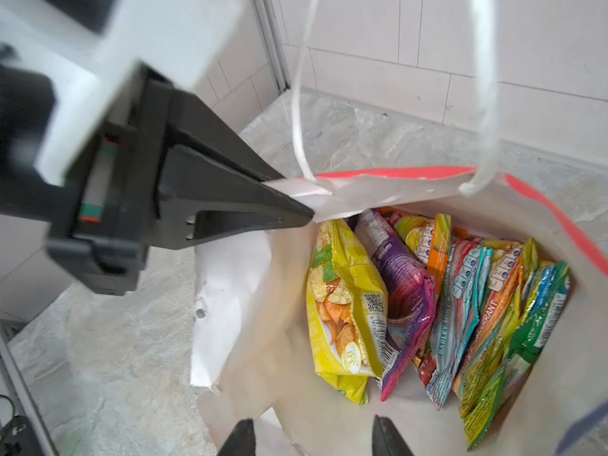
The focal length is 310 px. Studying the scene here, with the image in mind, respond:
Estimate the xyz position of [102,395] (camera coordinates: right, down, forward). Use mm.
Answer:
(-270, 212, 403)

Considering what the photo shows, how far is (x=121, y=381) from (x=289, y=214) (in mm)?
396

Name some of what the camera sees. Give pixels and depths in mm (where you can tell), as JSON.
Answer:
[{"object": "red paper bag", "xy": [592, 346]}, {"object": "yellow packet", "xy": [346, 306], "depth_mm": 231}]

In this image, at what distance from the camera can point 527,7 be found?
410 millimetres

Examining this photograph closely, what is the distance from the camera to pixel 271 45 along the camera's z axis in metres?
0.733

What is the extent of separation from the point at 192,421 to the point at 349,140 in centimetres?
49.0

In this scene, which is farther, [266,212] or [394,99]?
[394,99]

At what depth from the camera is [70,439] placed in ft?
1.238

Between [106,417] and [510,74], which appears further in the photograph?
[510,74]

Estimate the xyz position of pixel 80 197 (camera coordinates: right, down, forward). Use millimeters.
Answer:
(-81, -10, 116)

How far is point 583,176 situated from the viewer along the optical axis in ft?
1.406

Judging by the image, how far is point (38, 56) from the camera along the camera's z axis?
87 millimetres

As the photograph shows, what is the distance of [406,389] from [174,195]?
0.942ft

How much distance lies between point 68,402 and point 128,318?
12.2 centimetres

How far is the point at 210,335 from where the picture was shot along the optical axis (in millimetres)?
184

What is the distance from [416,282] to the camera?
0.247 metres

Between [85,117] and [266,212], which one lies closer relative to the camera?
[85,117]

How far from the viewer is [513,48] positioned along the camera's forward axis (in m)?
0.444
